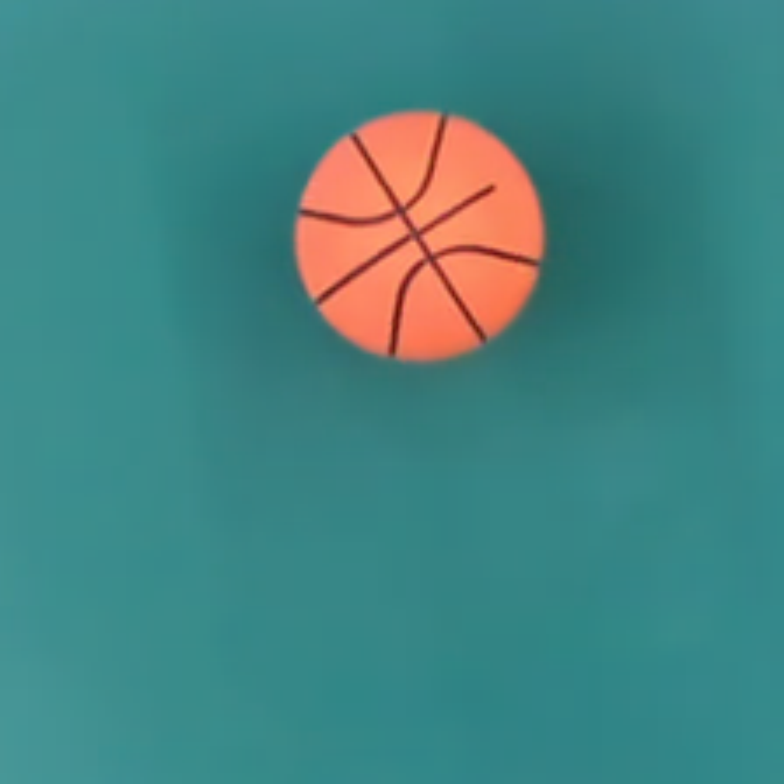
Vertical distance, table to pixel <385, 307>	0.049 metres
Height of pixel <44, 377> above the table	0.000 metres
